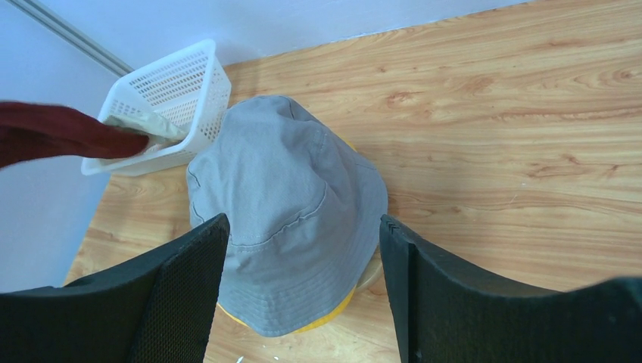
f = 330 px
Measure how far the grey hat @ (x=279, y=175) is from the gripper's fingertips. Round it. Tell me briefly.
Around 0.11 m to the grey hat.
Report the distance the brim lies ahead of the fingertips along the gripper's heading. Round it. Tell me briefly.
0.02 m or so.
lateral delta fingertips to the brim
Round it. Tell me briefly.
Close to 0.03 m to the left.
